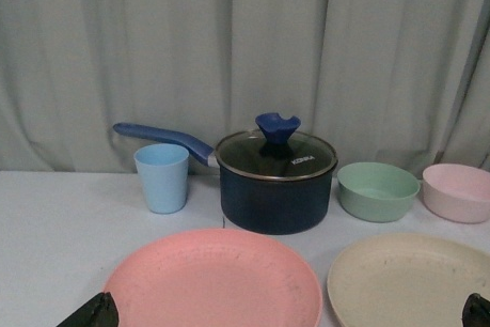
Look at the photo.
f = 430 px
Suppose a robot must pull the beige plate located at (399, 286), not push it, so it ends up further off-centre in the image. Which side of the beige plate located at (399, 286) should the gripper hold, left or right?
right
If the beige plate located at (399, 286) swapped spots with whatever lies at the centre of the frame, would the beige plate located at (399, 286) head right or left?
left
